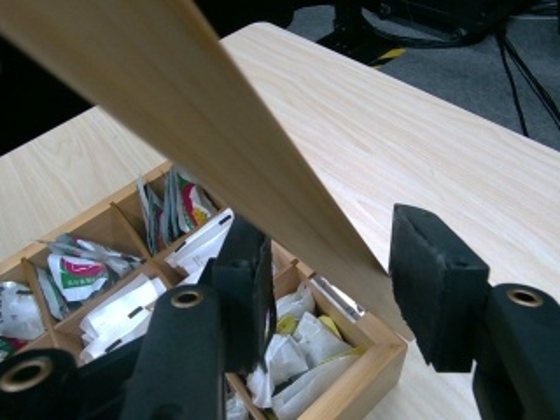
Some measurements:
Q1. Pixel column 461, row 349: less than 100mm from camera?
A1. Yep

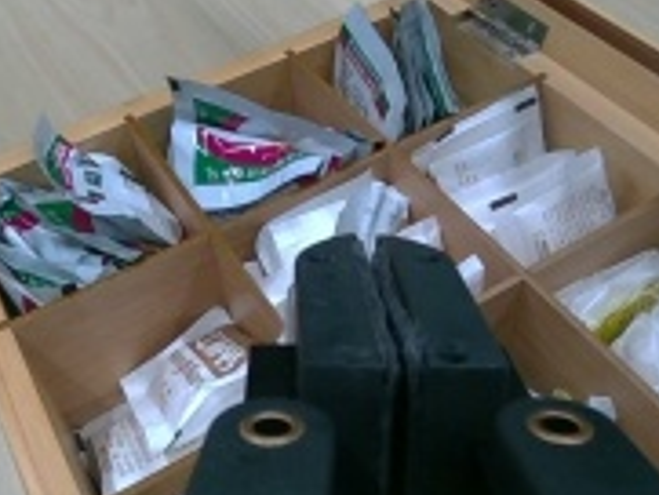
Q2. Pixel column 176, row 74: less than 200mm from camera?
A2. Nope

